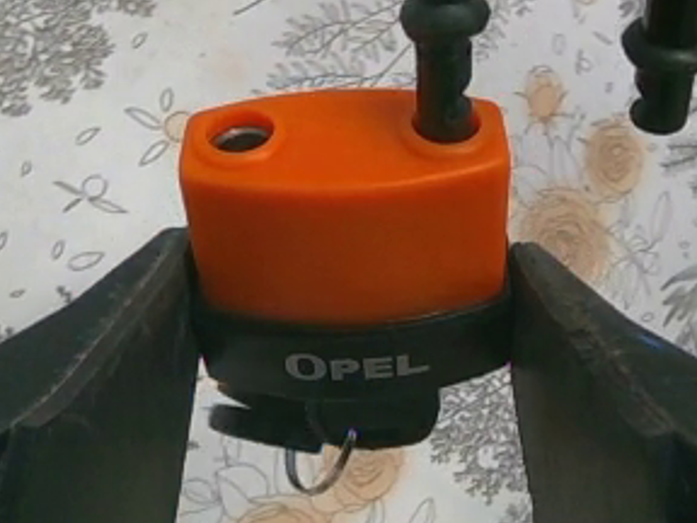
Which one is closer up, the surface at (194, 175) or the surface at (105, 226)? the surface at (194, 175)
Which one is closer up, the surface at (598, 478) or the surface at (158, 381)? the surface at (598, 478)
Which one is closer up, the surface at (107, 180) or the surface at (90, 514)? the surface at (90, 514)
Estimate the distance from the camera to the surface at (10, 345). 10.1 cm
Distance from the surface at (107, 180) to the surface at (10, 345)? 18.0 cm
